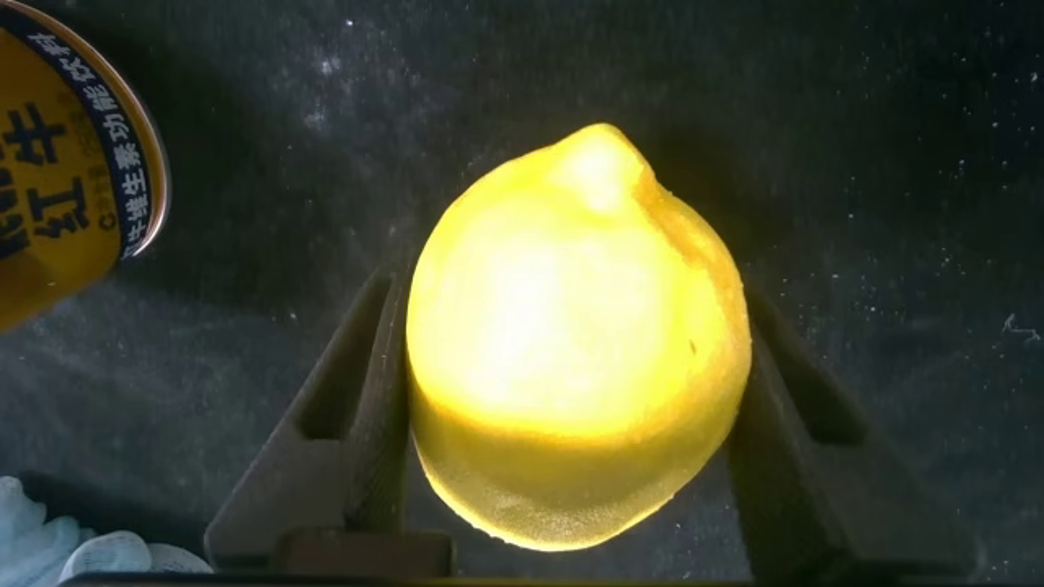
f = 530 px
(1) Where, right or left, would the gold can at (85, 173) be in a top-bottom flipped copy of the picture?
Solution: left
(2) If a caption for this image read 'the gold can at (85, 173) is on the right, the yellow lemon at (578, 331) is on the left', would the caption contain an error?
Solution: yes
